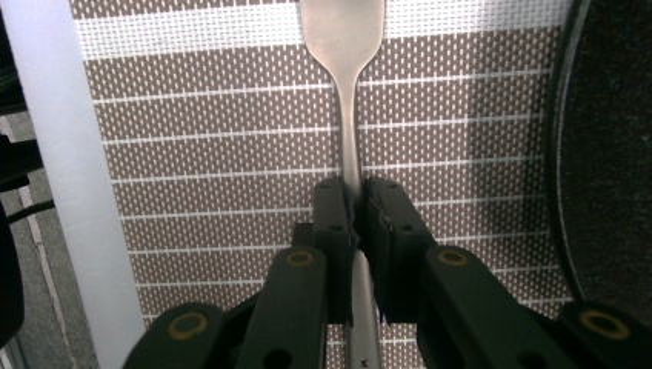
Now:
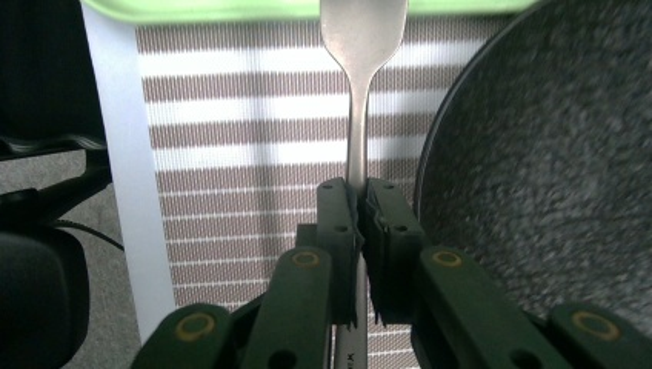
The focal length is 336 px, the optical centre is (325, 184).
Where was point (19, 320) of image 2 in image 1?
out of view
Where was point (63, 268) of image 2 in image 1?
out of view
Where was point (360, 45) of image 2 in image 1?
moved
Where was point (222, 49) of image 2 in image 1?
out of view
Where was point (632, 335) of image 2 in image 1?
on the gripper
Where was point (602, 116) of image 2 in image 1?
out of view
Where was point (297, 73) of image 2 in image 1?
out of view
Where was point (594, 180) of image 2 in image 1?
out of view
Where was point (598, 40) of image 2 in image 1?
out of view
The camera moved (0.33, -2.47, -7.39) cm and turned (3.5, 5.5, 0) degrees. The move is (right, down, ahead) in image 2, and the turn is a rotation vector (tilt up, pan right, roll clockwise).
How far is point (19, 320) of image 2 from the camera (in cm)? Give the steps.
In image 1: out of view, so can't triangulate
Depth ≈ 17.4 cm
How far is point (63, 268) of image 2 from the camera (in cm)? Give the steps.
In image 1: out of view, so can't triangulate
Depth ≈ 17.1 cm
